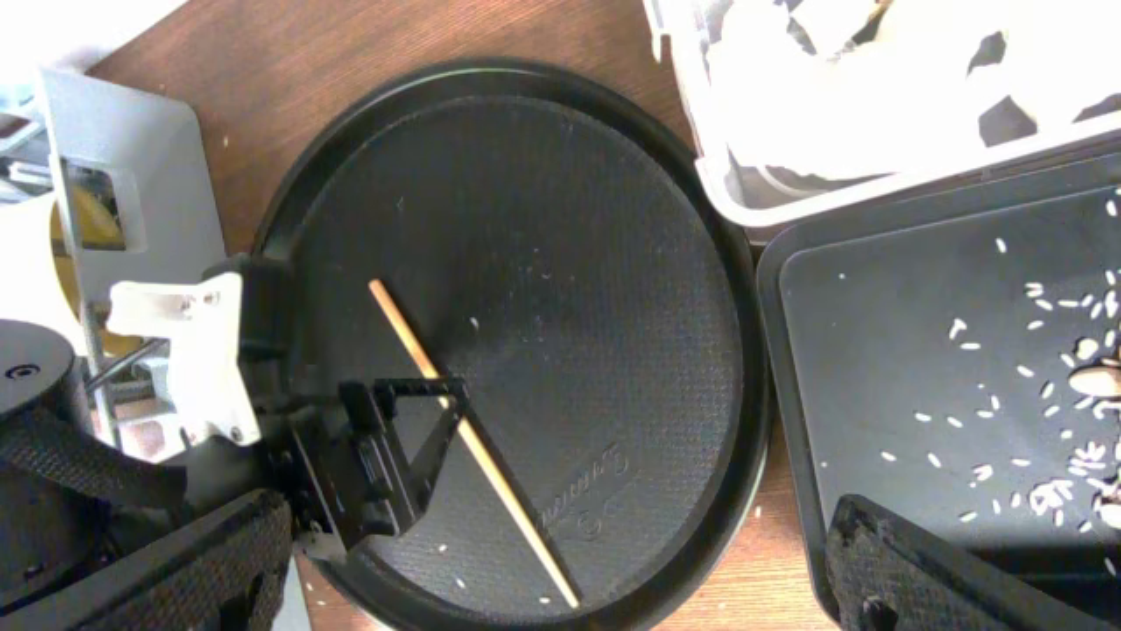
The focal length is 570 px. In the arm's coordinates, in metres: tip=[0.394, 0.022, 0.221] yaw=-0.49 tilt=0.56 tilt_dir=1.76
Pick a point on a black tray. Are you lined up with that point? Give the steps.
Black tray: pixel (873, 272)
Spot straight below the gripper: (710, 378)
Error right in the picture ≈ 0.076 m
Error up in the picture ≈ 0.054 m
Picture right, in the arm's axes = (cos(yaw), sin(yaw)) = (cos(-0.49), sin(-0.49)) = (0.882, -0.471)
Picture up, in the arm's axes = (-sin(yaw), cos(yaw)) = (0.471, 0.882)
Move = error right × picture right + error up × picture up = 0.076 × (0.882, -0.471) + 0.054 × (0.471, 0.882) = (0.092, 0.012) m
Goal = tip + move = (0.394, 0.022) + (0.092, 0.012) = (0.486, 0.034) m
Length of the move = √(0.092² + 0.012²) = 0.093 m
Lined up (within 0.02 m)? 0.093 ≥ 0.02, so no
